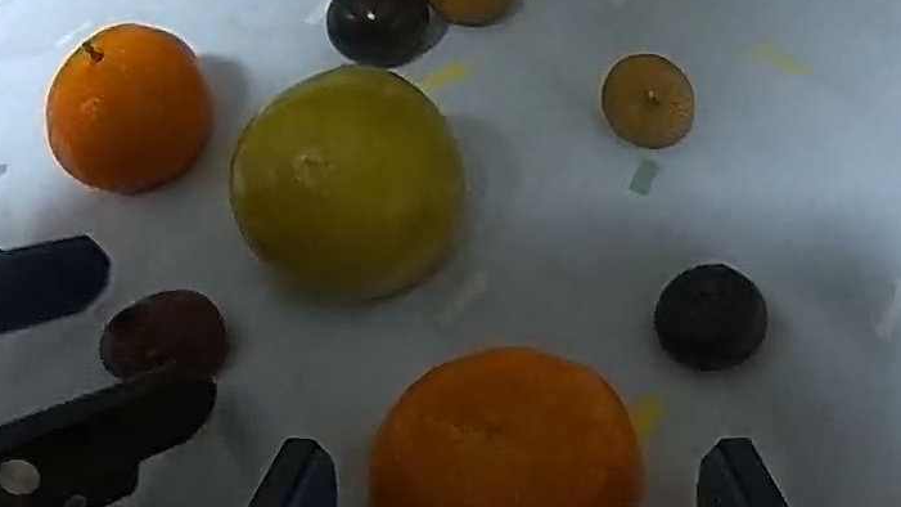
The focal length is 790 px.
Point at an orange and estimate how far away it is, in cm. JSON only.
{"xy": [505, 478], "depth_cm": 11.0}
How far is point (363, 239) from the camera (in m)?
0.144
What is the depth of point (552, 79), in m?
0.202
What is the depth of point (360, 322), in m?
0.161
